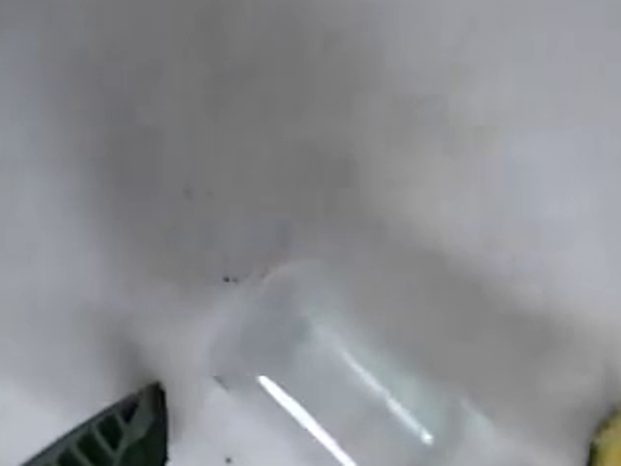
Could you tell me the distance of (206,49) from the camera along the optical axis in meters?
0.098

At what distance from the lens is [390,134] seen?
10.4 centimetres

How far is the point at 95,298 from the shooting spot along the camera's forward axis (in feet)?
0.369

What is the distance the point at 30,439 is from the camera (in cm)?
12.3

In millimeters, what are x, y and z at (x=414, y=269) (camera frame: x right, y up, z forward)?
(13, -5, 113)

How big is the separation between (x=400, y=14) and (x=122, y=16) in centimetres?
3.0

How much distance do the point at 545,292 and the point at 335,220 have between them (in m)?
0.029

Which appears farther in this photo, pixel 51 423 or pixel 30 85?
pixel 51 423

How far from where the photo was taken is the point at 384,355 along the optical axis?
11.8cm

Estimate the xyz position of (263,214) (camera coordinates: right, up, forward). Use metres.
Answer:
(-0.006, 0.002, 0.108)

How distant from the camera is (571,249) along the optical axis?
0.113 metres

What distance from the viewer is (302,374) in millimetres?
119

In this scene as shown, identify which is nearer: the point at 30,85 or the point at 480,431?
the point at 30,85

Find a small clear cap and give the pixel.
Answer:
[339, 408]

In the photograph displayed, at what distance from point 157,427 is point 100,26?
5.4cm

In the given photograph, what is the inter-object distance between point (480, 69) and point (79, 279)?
0.055 m

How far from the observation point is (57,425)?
0.401ft
